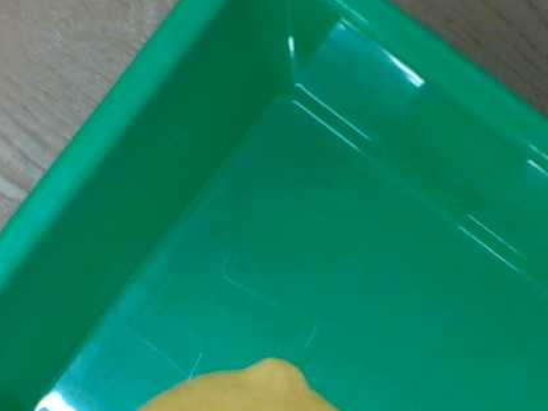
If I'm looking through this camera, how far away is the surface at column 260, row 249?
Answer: 37.7 cm
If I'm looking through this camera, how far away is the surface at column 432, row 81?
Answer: 23.7 cm
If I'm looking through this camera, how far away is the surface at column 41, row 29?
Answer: 37.3 cm
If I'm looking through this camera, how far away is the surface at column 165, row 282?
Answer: 38.0 cm
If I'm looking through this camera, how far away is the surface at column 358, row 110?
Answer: 33.5 cm
